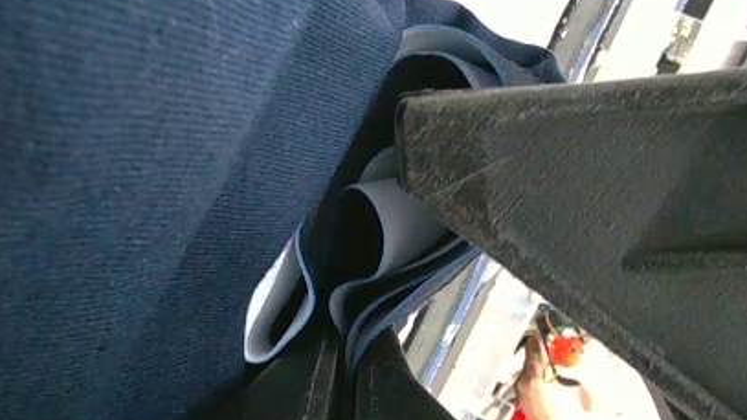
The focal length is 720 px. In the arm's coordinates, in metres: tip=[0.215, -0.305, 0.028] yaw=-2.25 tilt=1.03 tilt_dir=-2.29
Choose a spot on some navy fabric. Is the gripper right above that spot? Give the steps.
Navy fabric: at (167, 54)
Where the gripper would land: (352, 335)
Error right in the picture ≈ -0.028 m
Error up in the picture ≈ 0.090 m
Picture right, in the arm's axes = (cos(yaw), sin(yaw)) = (cos(-2.25), sin(-2.25)) = (-0.628, -0.778)
Picture up, in the arm's axes = (-sin(yaw), cos(yaw)) = (0.778, -0.628)
Move = error right × picture right + error up × picture up = -0.028 × (-0.628, -0.778) + 0.090 × (0.778, -0.628) = (0.088, -0.035) m
New position = tip + move = (0.215, -0.305) + (0.088, -0.035) = (0.303, -0.340) m
Distance to move = √(0.088² + (-0.035)²) = 0.095 m
Lined up (within 0.02 m)? 0.095 ≥ 0.02, so no
